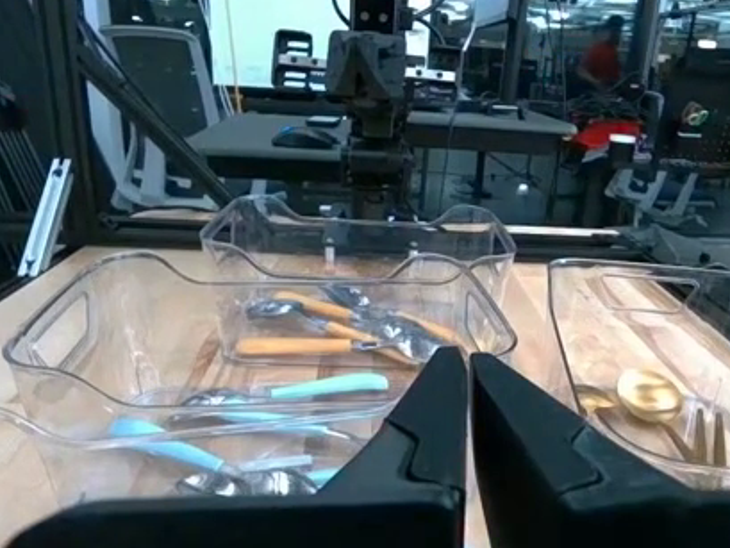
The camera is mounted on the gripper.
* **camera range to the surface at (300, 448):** 15.0 in
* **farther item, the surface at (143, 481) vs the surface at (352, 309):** the surface at (352, 309)
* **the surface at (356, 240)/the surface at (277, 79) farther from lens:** the surface at (356, 240)
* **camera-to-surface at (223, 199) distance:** 29.3 in
